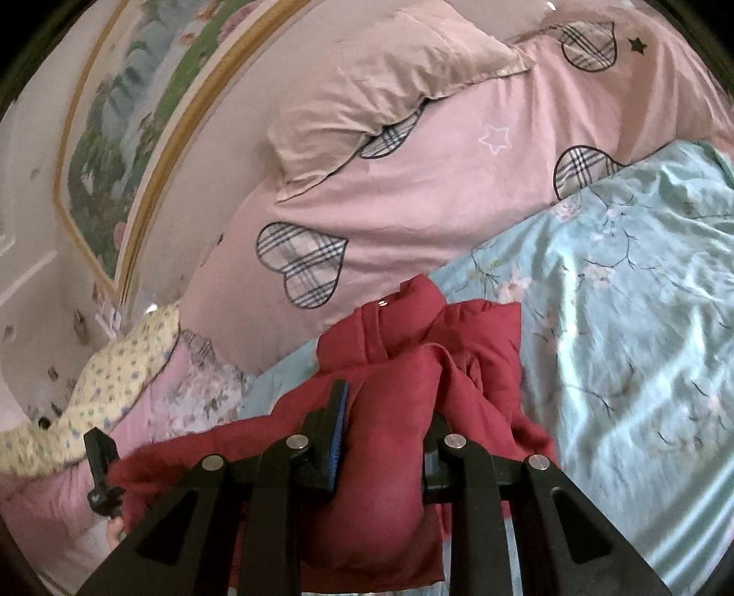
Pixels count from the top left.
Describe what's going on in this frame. A black gripper is over a bed, with a puffy red garment bunched up between its jaws. The bedding is pink with plaid hearts and light blue with a floral branch pattern, and a pale pillow lies near the top. A large gold-framed picture hangs on the wall, and part of a second black gripper shows at the left.
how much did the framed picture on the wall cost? Can't tell the picture's price from a photo.
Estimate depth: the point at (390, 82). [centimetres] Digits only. 36.3
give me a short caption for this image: Gripper handling a red garment on a bed
